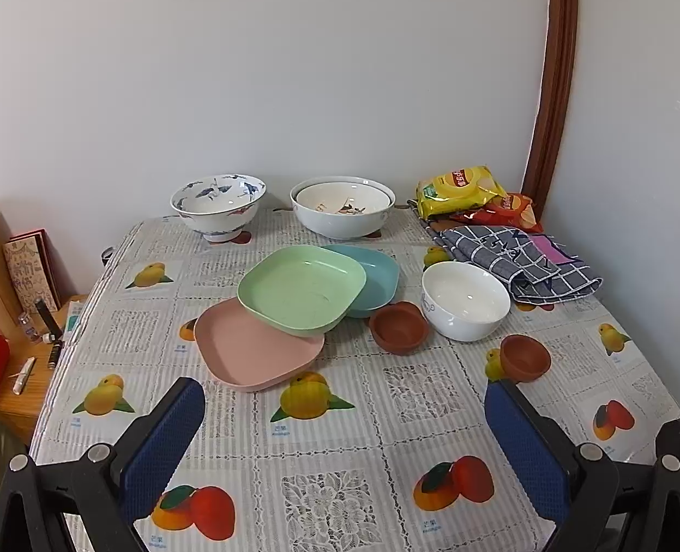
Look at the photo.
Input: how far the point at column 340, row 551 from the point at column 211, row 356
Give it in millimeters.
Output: 253 mm.
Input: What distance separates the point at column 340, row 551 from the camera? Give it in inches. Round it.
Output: 8 in.
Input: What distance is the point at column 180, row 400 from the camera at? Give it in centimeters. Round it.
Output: 9 cm.
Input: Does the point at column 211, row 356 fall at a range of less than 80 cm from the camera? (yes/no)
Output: Yes.
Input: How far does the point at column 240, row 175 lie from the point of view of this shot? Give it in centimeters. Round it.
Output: 64 cm.
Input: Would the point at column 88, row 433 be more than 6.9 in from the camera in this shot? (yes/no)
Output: Yes.
